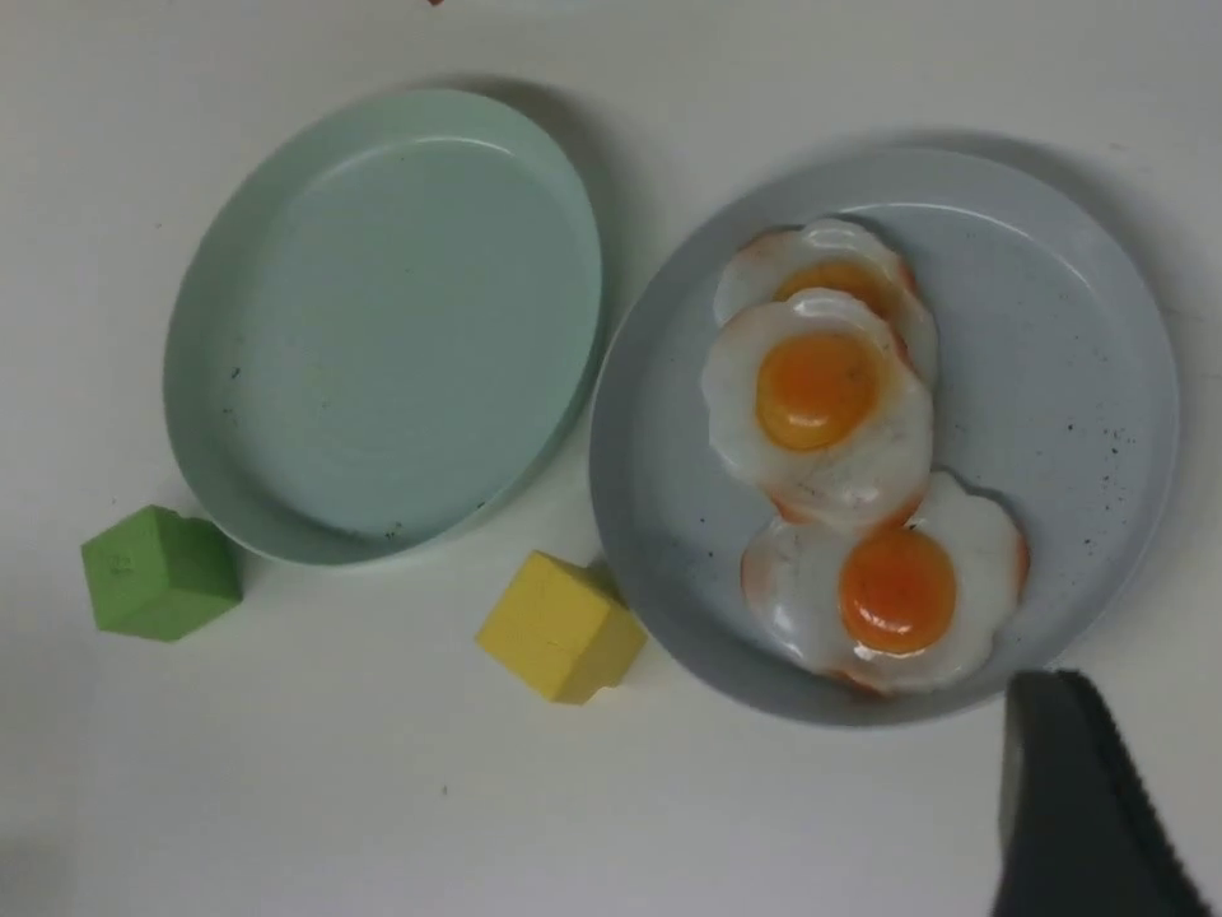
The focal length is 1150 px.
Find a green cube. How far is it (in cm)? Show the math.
Pixel: (158, 573)
Edge pixels: (128, 517), (191, 632)
Apparent size = sqrt((191 - 128)^2 + (632 - 517)^2) = 131 px
Real size ≈ 4.8 cm
Depth = focal length * real size / apparent size = 1150 * 4.8 / 131 = 42.1 cm
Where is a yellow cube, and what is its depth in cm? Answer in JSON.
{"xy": [560, 624], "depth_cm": 35.4}
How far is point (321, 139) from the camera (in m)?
0.463
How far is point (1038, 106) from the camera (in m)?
0.388
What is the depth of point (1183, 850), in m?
0.318
